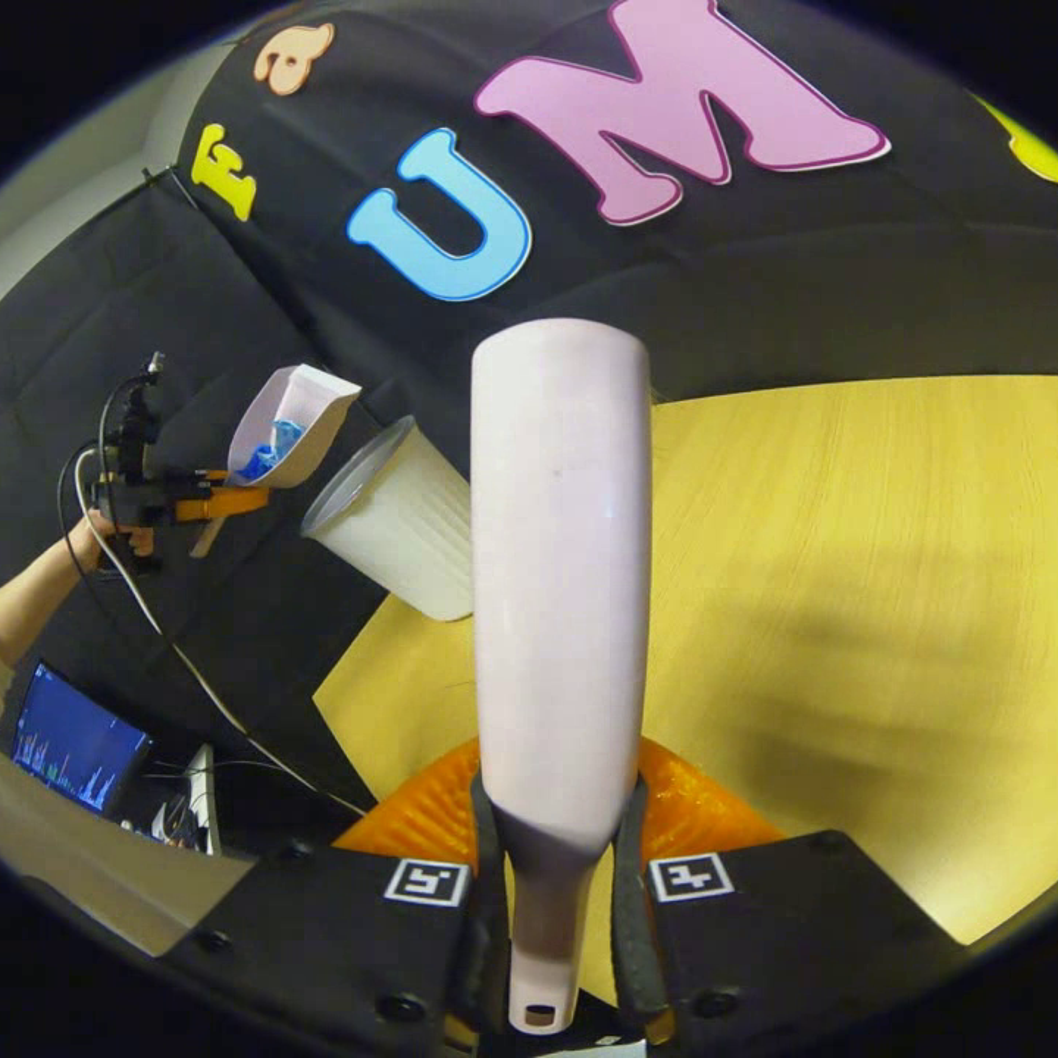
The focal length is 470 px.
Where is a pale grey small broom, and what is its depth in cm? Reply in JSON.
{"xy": [562, 588], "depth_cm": 8.3}
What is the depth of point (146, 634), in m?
0.903
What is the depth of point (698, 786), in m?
0.093
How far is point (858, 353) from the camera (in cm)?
42.1
